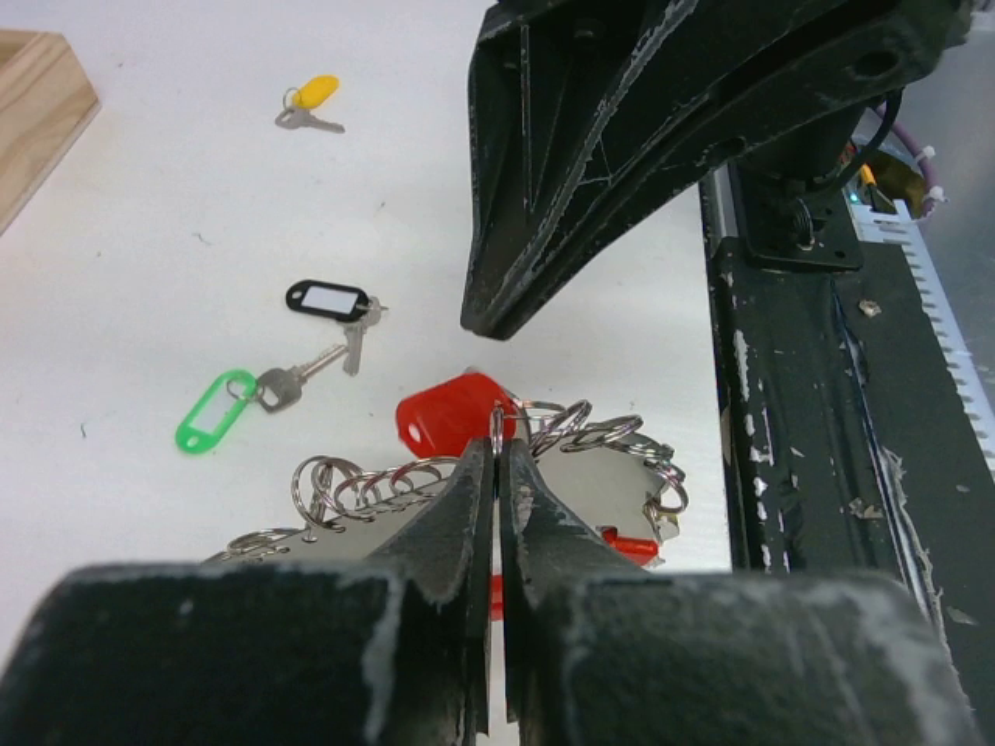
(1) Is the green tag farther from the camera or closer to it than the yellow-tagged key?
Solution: closer
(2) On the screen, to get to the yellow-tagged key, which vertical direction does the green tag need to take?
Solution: up
